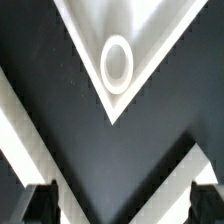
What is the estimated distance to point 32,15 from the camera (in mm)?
170

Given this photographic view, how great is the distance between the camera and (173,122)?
0.197 m

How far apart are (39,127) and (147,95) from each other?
13.1 centimetres

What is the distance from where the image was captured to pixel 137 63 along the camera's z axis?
180 millimetres

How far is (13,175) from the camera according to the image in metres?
0.200

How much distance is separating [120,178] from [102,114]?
5.4 centimetres

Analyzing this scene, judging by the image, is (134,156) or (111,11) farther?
(134,156)

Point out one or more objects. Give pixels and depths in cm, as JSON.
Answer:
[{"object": "round corner socket", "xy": [117, 62], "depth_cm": 18.0}]

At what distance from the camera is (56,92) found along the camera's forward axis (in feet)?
0.605

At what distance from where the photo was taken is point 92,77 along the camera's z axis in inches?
6.08

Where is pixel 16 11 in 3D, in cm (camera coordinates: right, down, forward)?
(-10.3, -5.9, 16.8)

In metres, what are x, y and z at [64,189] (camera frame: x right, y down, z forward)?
(-0.057, 0.052, 0.185)

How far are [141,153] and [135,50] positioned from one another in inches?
2.91

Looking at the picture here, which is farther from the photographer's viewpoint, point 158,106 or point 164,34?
point 158,106

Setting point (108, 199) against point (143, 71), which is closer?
point (143, 71)

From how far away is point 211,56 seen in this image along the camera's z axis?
0.607 ft

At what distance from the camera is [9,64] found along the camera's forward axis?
177mm

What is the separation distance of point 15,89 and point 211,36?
0.227 meters
